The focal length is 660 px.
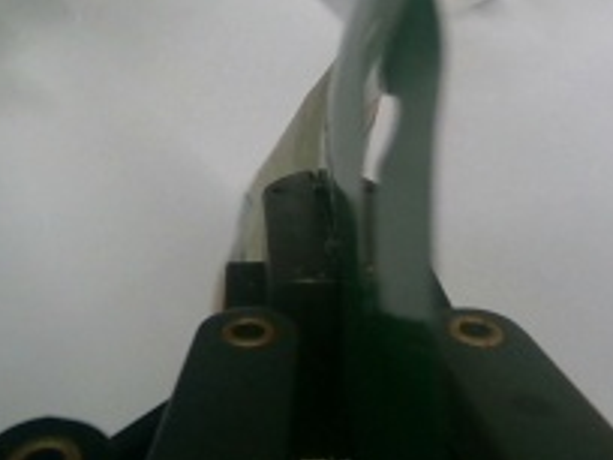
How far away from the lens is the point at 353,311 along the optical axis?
0.084 metres

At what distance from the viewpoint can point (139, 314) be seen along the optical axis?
234 millimetres

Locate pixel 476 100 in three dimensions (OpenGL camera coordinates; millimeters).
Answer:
(69, 53, -269)

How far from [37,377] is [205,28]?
0.164 metres

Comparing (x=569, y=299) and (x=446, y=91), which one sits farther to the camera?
(x=446, y=91)

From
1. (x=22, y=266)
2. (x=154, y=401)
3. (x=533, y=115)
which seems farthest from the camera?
(x=533, y=115)

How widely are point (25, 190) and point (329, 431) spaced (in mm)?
211

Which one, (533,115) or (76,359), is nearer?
(76,359)

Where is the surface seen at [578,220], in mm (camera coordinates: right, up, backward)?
(99, 4, -245)

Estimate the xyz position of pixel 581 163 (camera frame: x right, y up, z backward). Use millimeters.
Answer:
(104, 26, -255)

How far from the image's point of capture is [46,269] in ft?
0.793

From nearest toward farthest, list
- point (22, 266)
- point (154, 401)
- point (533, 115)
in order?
point (154, 401) → point (22, 266) → point (533, 115)

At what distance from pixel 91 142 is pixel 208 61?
62mm

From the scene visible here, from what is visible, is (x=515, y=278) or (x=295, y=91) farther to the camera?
(x=295, y=91)

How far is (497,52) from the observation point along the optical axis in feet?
0.917

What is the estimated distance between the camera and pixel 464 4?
283mm

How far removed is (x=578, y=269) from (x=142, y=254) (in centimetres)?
15.7

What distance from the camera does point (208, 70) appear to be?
0.919 ft

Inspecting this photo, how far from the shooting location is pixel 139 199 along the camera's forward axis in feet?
0.833

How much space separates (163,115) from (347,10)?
0.096m

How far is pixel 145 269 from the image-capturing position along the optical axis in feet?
0.791

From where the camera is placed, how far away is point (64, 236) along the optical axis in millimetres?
248

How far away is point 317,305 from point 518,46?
0.759 feet
